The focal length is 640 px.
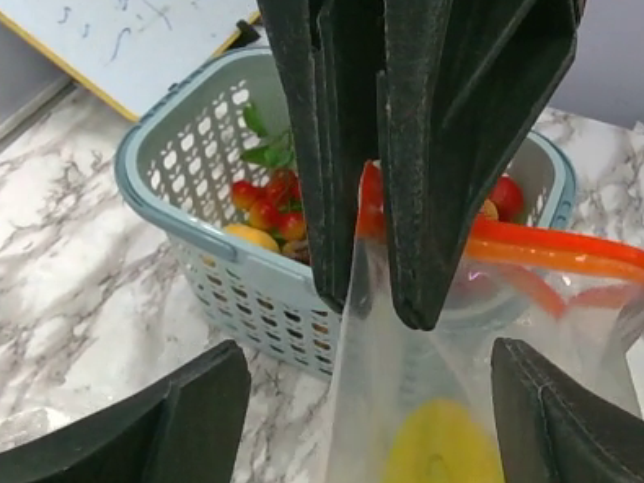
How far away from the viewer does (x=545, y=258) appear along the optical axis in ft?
0.477

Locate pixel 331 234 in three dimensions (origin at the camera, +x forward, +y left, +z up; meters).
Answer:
(0.124, -0.002, 0.001)

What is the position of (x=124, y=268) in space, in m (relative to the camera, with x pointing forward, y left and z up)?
(0.608, 0.178, -0.025)

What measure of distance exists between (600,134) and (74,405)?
61.5 centimetres

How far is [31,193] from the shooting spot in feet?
2.209

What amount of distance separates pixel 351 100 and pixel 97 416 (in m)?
0.070

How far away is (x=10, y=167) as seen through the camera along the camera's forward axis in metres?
0.700

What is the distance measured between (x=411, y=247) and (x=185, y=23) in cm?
73.0

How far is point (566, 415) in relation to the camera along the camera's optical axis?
0.092 metres

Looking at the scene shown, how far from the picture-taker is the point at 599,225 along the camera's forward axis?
630 millimetres

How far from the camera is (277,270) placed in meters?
0.388

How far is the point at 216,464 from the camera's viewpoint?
12.5 cm

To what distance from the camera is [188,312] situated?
57.4 centimetres

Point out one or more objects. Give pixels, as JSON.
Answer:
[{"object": "bag", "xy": [362, 431]}]

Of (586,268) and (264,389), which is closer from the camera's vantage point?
(586,268)

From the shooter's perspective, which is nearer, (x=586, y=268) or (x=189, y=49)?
(x=586, y=268)

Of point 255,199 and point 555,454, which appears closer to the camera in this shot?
point 555,454

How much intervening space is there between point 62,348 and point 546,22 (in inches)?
20.02
